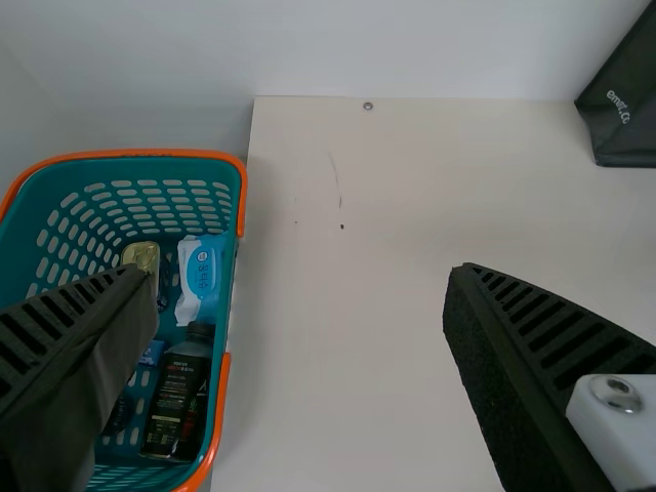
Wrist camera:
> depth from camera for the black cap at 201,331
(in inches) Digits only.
20.8
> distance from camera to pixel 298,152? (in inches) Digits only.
21.6
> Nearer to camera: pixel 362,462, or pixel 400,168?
pixel 362,462
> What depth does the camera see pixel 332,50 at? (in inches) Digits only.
20.7
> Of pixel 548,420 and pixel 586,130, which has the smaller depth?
pixel 548,420
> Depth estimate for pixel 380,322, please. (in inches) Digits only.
17.6
